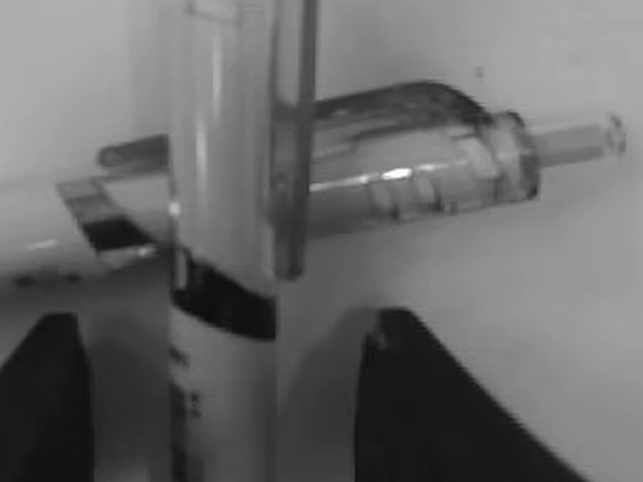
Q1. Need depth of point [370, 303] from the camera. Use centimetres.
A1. Somewhere near 12.8 cm.

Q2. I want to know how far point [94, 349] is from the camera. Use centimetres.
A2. 12.4 cm, roughly.

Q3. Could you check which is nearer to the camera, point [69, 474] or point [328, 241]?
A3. Point [69, 474] is closer to the camera.

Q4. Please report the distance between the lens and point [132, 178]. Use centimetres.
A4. Looks like 11.3 cm.

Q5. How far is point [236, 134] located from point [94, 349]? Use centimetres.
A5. Roughly 3.9 cm in a straight line.

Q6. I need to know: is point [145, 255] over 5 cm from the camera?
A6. Yes

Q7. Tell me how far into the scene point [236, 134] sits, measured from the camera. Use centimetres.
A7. Point [236, 134] sits about 9.8 cm away.

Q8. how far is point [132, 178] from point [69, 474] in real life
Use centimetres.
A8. Looks like 3.2 cm.

